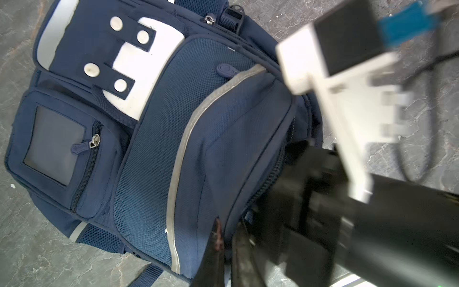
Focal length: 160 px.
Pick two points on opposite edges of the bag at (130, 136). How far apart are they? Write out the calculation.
Real size: about 36.7 cm
Endpoints: (52, 223), (243, 12)
Size in pixels = sqrt((243 - 52)^2 + (223 - 12)^2) = 285 px
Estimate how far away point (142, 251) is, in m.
0.16
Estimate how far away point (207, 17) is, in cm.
19.6
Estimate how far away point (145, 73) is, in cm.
18.6
